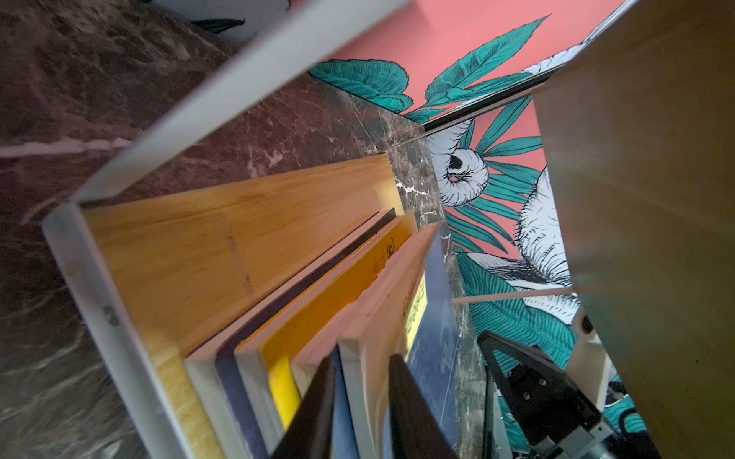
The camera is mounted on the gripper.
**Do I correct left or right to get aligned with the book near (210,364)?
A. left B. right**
A

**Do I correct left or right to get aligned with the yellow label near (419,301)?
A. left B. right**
B

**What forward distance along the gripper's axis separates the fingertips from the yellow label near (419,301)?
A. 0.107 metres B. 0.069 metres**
B

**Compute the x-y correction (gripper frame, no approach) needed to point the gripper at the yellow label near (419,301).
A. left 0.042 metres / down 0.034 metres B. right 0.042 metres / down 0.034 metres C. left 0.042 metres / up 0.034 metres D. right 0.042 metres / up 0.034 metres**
B

